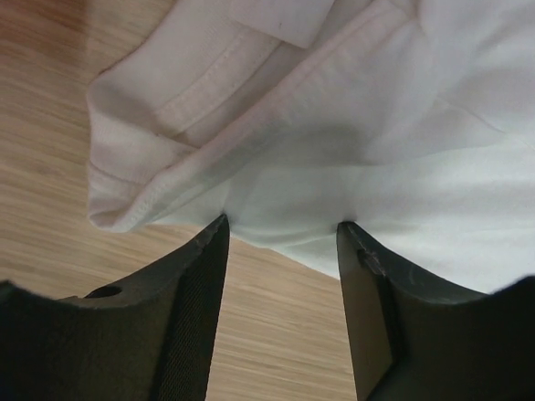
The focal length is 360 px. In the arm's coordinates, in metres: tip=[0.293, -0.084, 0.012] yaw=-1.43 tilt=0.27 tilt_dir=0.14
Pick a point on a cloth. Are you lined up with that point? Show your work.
Cloth: pixel (424, 124)
Spot straight below the gripper: (284, 227)
Offset right in the picture: about 0.048 m
Offset up in the picture: about 0.048 m
Picture right, in the arm's axes = (cos(yaw), sin(yaw)) = (cos(-1.43), sin(-1.43)) = (0.140, -0.990)
Picture up, in the arm's axes = (-sin(yaw), cos(yaw)) = (0.990, 0.140)
Move = offset right * picture right + offset up * picture up = 0.048 * (0.140, -0.990) + 0.048 * (0.990, 0.140) = (0.054, -0.041) m
Goal = tip + move = (0.293, -0.084) + (0.054, -0.041) = (0.347, -0.125) m
Length of the move = sqrt(0.054^2 + (-0.041)^2) = 0.068 m
Lined up (within 0.02 m)? 0.068 >= 0.02, so no
